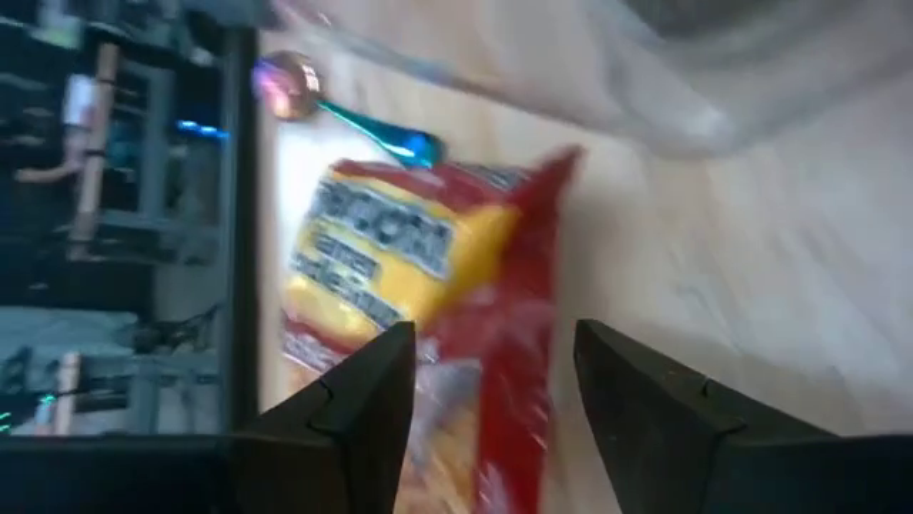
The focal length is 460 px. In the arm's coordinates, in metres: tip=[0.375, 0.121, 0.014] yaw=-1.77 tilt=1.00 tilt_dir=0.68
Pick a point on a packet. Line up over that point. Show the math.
Packet: at (427, 309)
Going straight down, the gripper lands at: (509, 342)
Offset right in the image ≈ -0.015 m
Offset up in the image ≈ 0.008 m
Image right, in the arm's axes = (cos(yaw), sin(yaw)) = (cos(-1.77), sin(-1.77)) = (-0.198, -0.980)
Image up, in the arm's axes = (-sin(yaw), cos(yaw)) = (0.980, -0.198)
Move = offset right × image right + offset up × image up = -0.015 × (-0.198, -0.980) + 0.008 × (0.980, -0.198) = (0.011, 0.013) m
Target = tip + move = (0.375, 0.121) + (0.011, 0.013) = (0.386, 0.134) m
Length of the move = √(0.011² + 0.013²) = 0.017 m
Lined up before moving (within 0.02 m)? 0.017 < 0.02, so yes
